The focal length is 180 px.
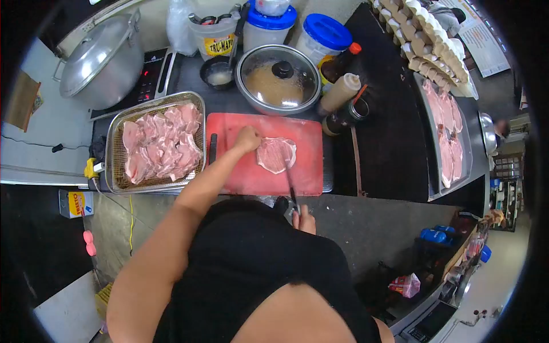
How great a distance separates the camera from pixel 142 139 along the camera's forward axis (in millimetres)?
436

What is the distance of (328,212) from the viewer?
140.2cm

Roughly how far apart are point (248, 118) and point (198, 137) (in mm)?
175

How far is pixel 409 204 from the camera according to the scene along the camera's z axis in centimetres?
143.8

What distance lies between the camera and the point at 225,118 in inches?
21.10

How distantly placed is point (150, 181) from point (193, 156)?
0.173m

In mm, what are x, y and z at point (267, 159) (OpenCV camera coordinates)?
(-3, -51, 537)

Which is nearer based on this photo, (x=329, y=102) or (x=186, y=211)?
(x=186, y=211)

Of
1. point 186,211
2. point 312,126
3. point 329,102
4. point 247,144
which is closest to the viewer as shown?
point 186,211

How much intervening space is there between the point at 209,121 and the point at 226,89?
0.144 meters

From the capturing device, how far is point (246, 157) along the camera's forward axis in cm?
55.5

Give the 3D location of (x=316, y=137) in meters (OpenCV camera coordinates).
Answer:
(0.163, -0.132, 0.580)

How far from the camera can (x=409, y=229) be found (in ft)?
4.865

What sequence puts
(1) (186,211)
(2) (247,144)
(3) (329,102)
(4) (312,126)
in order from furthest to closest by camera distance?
1. (4) (312,126)
2. (3) (329,102)
3. (2) (247,144)
4. (1) (186,211)

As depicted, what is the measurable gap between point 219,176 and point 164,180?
21.4 cm

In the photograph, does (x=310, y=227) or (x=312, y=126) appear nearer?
(x=310, y=227)

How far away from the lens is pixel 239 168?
0.546 m

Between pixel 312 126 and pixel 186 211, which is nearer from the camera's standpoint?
pixel 186 211

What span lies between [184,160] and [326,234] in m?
1.346

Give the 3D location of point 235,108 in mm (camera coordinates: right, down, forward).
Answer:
(-123, -247, 600)

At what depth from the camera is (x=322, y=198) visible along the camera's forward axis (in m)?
1.390

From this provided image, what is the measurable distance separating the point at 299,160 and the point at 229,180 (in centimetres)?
23.4

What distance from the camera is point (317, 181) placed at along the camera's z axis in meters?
0.575
